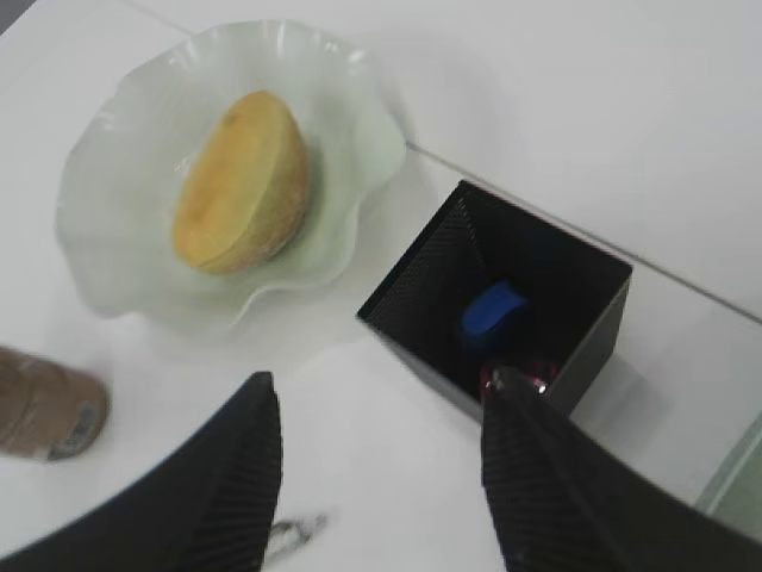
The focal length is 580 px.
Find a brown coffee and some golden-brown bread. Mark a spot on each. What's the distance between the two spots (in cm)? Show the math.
Brown coffee: pixel (47, 410), depth ≈ 31.4 cm
Golden-brown bread: pixel (244, 184), depth ≈ 32.5 cm
Difference in the image plane ≈ 15.9 cm
Depth difference = 32.5 − 31.4 = 1.1 cm
Total distance = √(difference in the image plane² + depth difference²) = √(15.9² + 1.1²) = 15.9 cm
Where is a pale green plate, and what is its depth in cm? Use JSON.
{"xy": [130, 257], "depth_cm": 36.9}
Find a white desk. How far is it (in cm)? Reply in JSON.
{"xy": [618, 130], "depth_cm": 34.5}
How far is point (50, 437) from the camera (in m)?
0.32
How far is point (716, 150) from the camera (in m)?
0.32
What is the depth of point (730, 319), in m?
0.28
